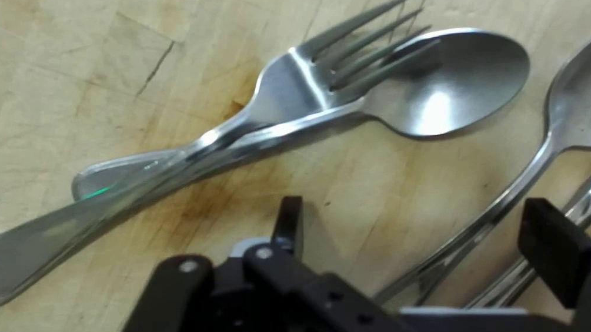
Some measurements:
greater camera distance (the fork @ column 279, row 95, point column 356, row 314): The fork @ column 279, row 95
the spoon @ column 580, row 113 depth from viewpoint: 16.0 centimetres
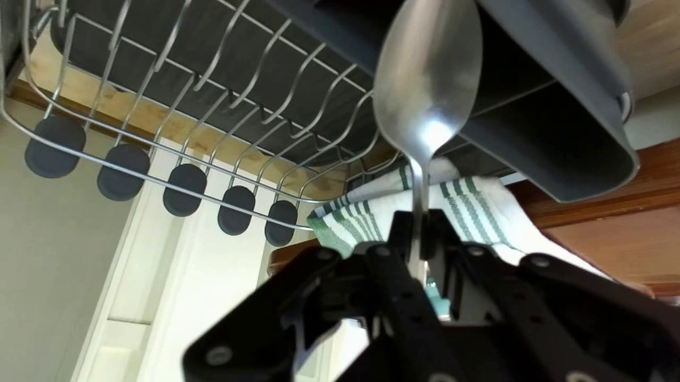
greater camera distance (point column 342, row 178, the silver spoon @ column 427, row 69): Point column 342, row 178
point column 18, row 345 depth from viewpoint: 209.3 centimetres
